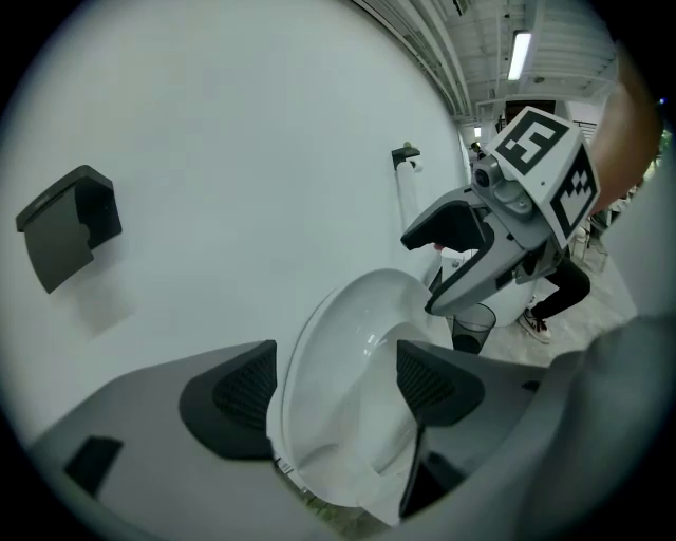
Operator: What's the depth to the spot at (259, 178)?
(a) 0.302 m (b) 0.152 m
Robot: (a) 0.302 m
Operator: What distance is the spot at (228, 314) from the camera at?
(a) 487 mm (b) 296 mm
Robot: (b) 296 mm
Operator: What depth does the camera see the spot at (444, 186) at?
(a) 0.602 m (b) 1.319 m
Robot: (b) 1.319 m
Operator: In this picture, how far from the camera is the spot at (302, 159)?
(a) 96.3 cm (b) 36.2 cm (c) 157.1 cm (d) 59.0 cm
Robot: (b) 36.2 cm
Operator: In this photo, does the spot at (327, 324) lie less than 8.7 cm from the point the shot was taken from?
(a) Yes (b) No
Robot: (b) No
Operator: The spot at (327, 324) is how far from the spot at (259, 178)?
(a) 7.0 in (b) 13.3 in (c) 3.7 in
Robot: (b) 13.3 in
